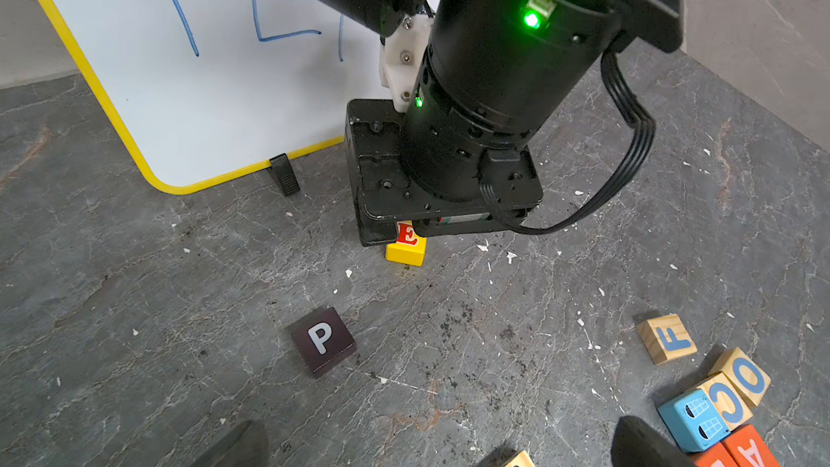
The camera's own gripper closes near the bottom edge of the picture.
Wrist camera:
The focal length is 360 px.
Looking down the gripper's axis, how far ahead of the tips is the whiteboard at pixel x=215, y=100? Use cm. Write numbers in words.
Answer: Twenty centimetres.
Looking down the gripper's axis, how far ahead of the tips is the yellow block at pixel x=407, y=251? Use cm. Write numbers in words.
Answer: Seventeen centimetres.
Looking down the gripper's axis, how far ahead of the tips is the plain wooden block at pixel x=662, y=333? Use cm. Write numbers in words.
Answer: Fifteen centimetres.
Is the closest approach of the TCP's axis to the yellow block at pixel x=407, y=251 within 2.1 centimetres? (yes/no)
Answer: No.
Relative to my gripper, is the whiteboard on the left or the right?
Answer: Left.
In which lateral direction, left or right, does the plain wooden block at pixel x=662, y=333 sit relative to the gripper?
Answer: Right.
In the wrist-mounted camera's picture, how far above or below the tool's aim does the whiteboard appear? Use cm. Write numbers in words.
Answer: Up: six centimetres.
